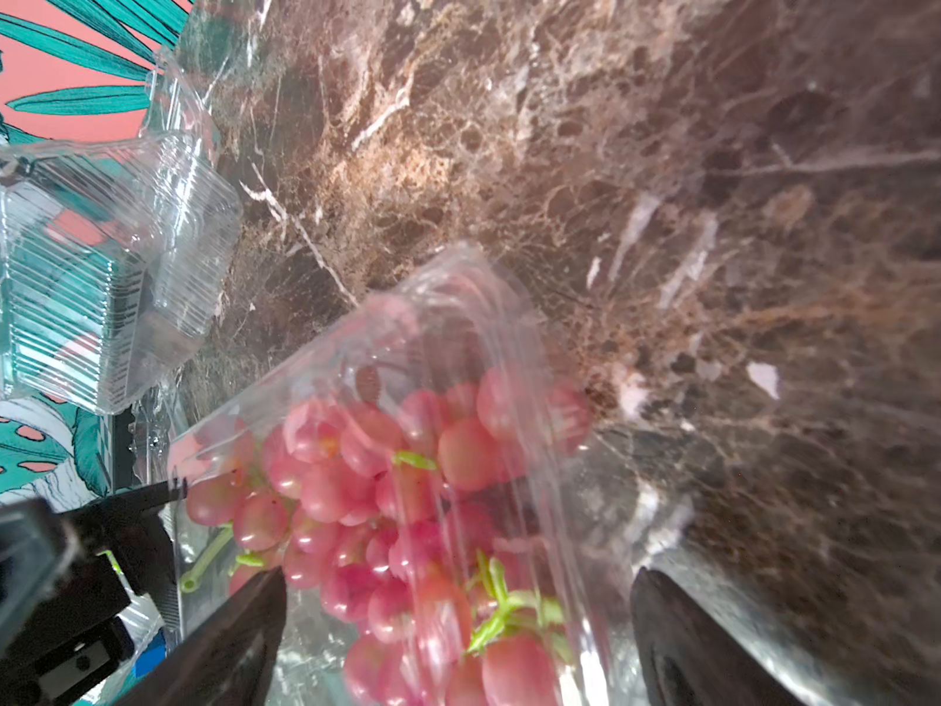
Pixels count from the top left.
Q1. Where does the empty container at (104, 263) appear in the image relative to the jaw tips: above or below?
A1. above

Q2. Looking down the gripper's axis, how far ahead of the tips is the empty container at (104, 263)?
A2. 14.9 centimetres

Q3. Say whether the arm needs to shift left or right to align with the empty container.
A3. left

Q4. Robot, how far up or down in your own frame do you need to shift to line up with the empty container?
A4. 3.8 centimetres up

